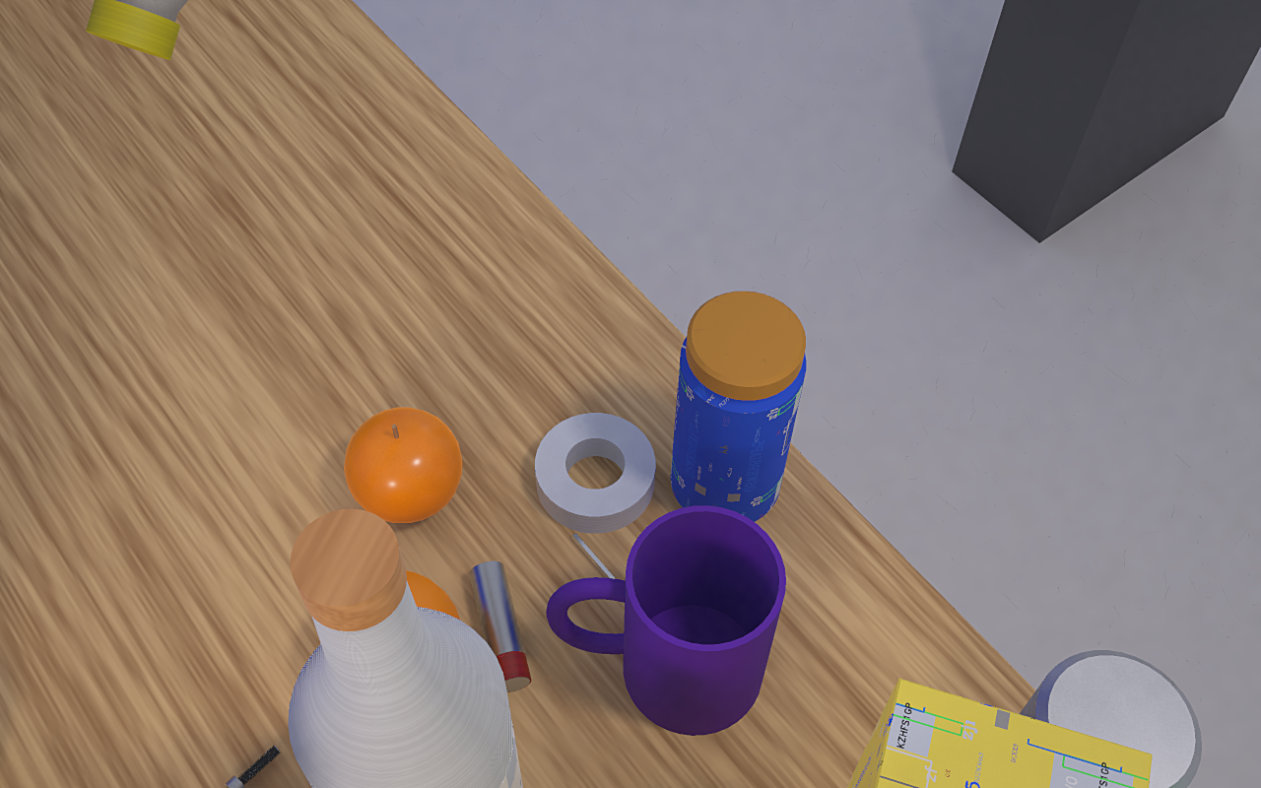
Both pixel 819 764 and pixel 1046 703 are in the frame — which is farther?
pixel 819 764

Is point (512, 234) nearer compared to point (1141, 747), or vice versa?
point (1141, 747)

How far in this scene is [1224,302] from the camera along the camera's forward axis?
172.1 centimetres

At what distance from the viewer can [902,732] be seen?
1.541ft

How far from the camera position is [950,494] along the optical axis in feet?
5.104

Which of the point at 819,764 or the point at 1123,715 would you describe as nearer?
the point at 1123,715

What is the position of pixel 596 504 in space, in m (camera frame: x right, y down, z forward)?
(-0.018, 0.058, 0.702)

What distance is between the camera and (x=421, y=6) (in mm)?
2014

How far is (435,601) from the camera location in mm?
632

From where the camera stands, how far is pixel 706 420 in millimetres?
633

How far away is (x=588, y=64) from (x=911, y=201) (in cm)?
51.3

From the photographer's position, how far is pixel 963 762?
1.522 ft

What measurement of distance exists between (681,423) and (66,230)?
0.425 m

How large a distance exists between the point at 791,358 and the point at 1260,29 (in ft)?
4.711

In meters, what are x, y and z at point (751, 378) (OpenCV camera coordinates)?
(0.055, -0.007, 0.604)

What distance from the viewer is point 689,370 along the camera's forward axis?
62.7cm

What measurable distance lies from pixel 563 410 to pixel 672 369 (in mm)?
69
